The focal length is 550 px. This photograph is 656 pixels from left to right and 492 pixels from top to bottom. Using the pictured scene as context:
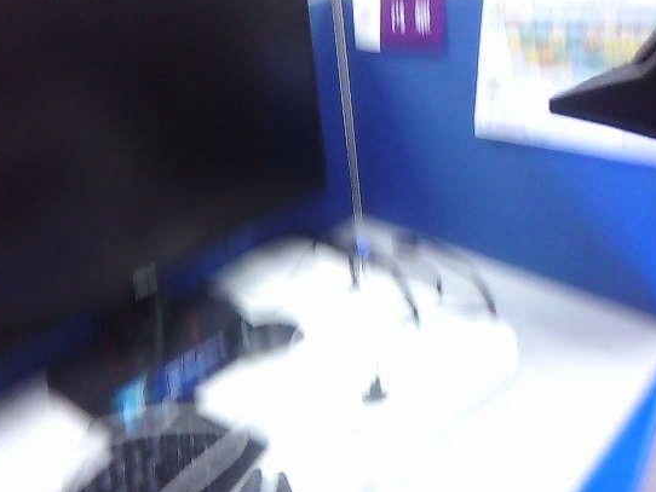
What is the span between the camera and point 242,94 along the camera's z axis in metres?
0.648

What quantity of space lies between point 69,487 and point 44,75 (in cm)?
39.7

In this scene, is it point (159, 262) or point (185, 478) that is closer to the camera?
point (185, 478)

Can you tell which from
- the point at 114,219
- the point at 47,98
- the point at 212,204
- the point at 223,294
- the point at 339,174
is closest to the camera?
the point at 47,98

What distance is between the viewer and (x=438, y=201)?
0.945 meters

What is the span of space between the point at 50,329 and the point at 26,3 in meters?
0.322

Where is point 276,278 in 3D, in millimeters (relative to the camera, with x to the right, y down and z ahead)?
(-80, 51, 853)

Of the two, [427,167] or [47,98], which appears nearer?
[47,98]

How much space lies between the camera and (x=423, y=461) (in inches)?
23.98

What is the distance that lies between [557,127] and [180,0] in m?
0.482

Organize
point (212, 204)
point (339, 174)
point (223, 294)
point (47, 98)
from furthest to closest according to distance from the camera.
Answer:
1. point (339, 174)
2. point (223, 294)
3. point (212, 204)
4. point (47, 98)

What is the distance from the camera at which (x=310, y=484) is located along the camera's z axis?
53.8 cm

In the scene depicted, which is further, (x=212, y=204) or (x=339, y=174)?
(x=339, y=174)

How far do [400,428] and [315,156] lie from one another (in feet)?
1.262

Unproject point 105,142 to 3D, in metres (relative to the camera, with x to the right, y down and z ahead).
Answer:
(-0.225, -0.105, 0.557)

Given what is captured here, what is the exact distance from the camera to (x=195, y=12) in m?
0.573

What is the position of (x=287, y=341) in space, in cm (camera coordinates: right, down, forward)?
(-5.3, 12.6, 71.6)

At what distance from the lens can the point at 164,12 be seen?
55.1cm

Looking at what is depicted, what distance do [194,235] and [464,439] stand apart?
1.309ft

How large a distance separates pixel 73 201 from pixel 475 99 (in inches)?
21.60

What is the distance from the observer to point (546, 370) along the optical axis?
70.1cm

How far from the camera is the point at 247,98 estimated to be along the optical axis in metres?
0.654

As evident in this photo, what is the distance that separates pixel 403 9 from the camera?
80.3 cm
